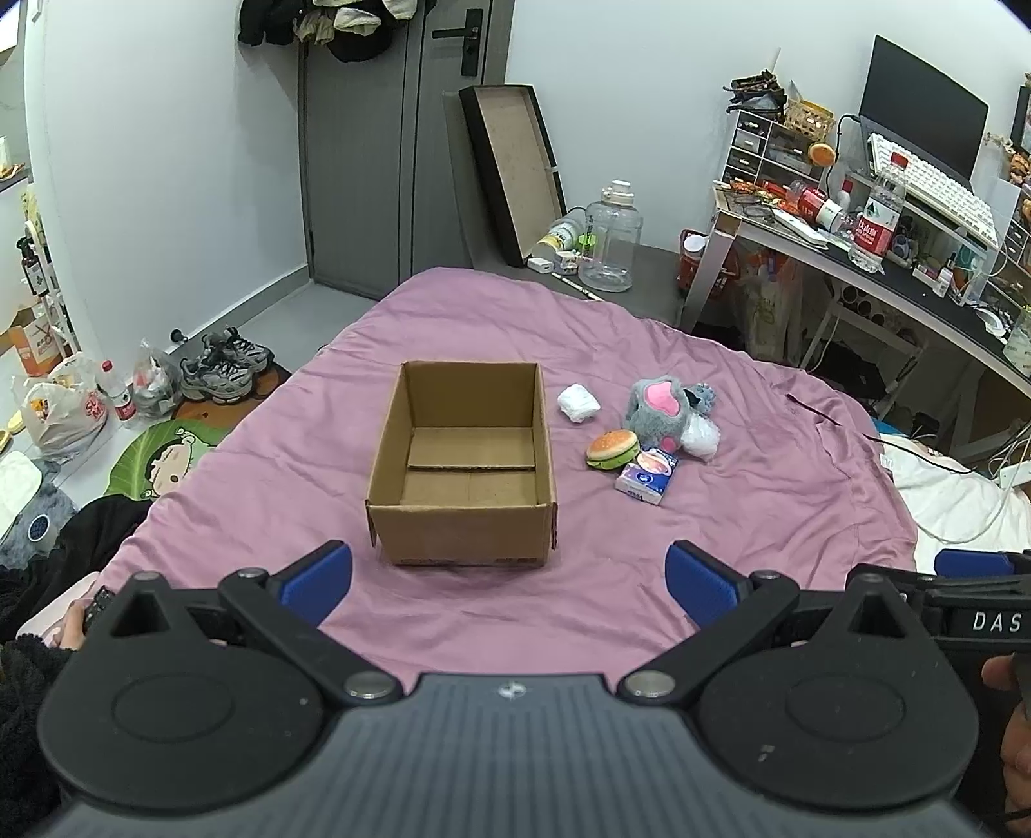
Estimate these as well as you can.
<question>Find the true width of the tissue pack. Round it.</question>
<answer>To fit around the tissue pack, the fingers should spread 5cm.</answer>
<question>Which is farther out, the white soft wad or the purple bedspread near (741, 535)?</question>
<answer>Measured from the camera, the farther of the white soft wad and the purple bedspread is the white soft wad.</answer>
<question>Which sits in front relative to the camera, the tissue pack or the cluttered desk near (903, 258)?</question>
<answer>Looking at the tissue pack and the cluttered desk, what sits nearer the lens is the tissue pack.</answer>
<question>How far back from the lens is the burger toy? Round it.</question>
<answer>From where the picture was taken, the burger toy is about 51cm away.</answer>
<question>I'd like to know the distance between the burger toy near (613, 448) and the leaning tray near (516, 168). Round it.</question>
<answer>In the real scene, the burger toy and the leaning tray are separated by 80cm, point to point.</answer>
